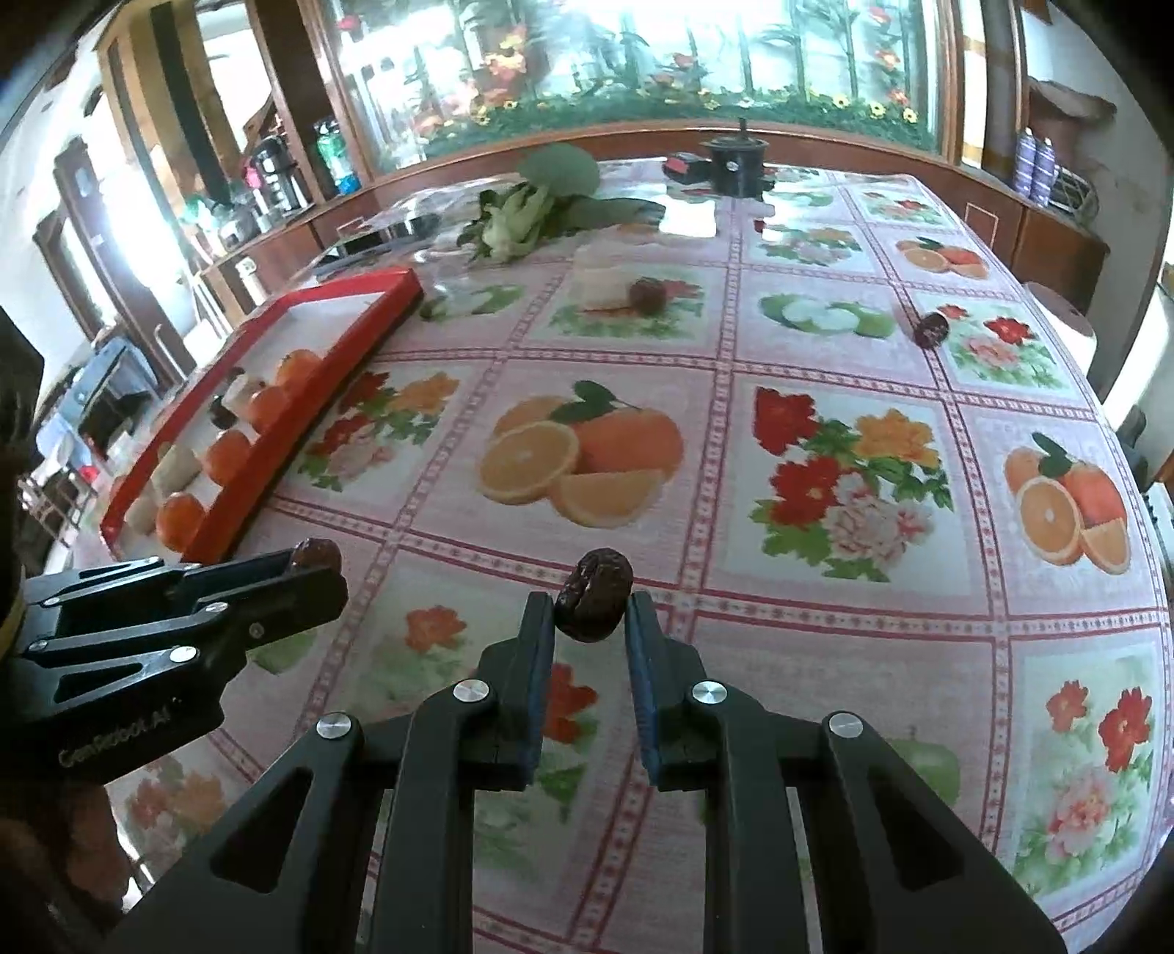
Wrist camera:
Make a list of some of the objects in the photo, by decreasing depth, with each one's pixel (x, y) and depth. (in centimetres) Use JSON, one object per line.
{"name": "black pot", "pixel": [737, 169], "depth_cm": 35.2}
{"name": "orange tomato", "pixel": [293, 370], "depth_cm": 24.9}
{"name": "orange tomato", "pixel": [265, 406], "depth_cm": 23.1}
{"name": "orange tomato", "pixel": [229, 452], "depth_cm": 20.9}
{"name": "red tray", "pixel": [224, 521], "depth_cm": 18.4}

